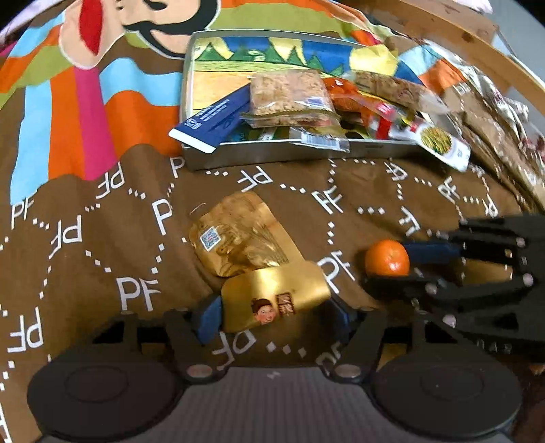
How far off is the point at (131, 124) from whoever took this picture? -> 18.4 cm
Is the camera more than 20 cm away from the gold pack at (276, 296)? -> No
which one is more distant the point at (239, 58) or the point at (207, 275) -> The point at (239, 58)
What's the camera's distance to the point at (318, 321)? -> 14.1 cm
Estimate the camera's range to the point at (246, 357). -> 12.5 cm
distance from camera to the point at (344, 38)? -> 39.4 cm
